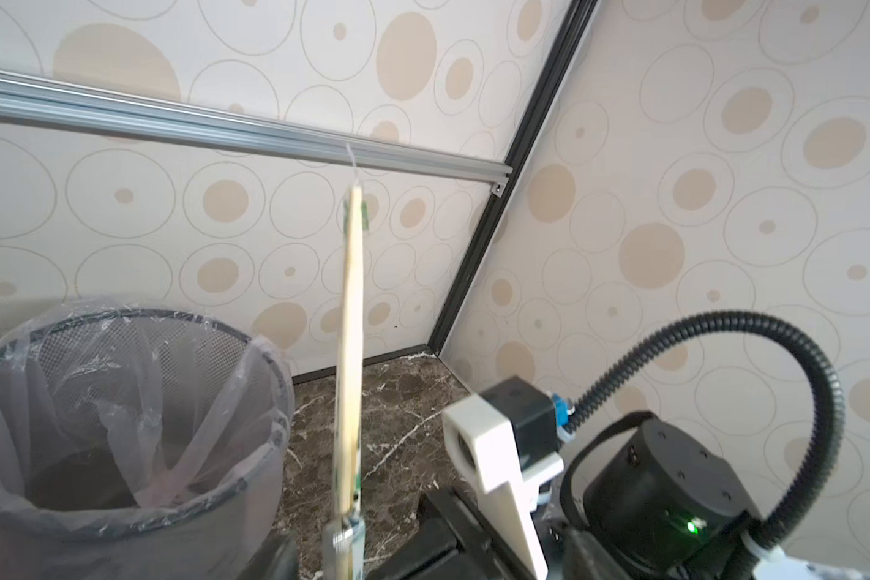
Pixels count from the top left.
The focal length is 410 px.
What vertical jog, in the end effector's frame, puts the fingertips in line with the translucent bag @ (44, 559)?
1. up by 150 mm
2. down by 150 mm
2
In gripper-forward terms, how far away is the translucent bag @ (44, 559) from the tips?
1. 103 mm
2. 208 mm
1
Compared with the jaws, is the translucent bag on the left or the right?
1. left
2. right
1
